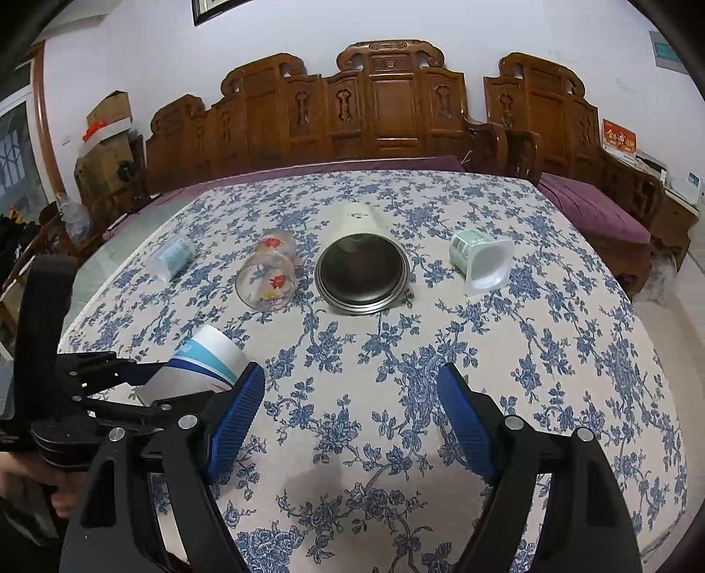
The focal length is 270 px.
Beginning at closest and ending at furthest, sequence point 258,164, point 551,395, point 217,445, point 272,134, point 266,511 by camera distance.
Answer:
point 217,445 < point 266,511 < point 551,395 < point 272,134 < point 258,164

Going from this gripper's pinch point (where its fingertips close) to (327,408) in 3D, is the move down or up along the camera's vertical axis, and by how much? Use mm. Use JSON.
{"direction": "down", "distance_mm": 54}

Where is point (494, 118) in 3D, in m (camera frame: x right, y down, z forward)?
(0.695, -0.867, 0.973)

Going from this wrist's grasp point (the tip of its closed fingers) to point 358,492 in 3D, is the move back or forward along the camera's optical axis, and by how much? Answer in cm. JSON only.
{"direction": "forward", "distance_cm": 2.5}

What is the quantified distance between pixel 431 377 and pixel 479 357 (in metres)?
0.051

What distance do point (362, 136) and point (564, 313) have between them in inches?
48.56

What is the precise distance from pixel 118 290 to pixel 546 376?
0.681m

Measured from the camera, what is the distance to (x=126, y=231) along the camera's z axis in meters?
0.701

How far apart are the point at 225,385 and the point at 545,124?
62.33 inches

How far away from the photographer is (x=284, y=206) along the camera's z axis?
1.749 feet

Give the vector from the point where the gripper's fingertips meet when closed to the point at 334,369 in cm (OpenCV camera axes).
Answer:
(-1.6, 2.8, 10.9)

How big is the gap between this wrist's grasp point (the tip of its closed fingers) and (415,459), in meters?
0.101

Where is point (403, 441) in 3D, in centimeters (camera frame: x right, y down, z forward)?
(3.9, 10.8, 18.1)

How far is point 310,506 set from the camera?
0.148 metres

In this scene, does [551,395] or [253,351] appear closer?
[551,395]

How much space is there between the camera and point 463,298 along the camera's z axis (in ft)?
0.939

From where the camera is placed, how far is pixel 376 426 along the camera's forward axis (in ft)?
0.631

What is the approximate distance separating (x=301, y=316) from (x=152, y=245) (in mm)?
506

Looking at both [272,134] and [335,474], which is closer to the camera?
[335,474]

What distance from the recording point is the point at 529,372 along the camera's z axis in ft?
0.666

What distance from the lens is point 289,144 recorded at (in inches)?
49.06

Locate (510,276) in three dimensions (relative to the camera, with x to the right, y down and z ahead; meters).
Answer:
(0.203, -0.026, 0.304)

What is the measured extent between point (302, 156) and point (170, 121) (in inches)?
42.55

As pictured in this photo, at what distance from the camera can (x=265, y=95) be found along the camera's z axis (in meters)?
1.123

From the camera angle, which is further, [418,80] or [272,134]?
[272,134]

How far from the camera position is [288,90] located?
109.3 centimetres

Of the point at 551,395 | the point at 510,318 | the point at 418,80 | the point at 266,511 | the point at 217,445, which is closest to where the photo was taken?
the point at 217,445
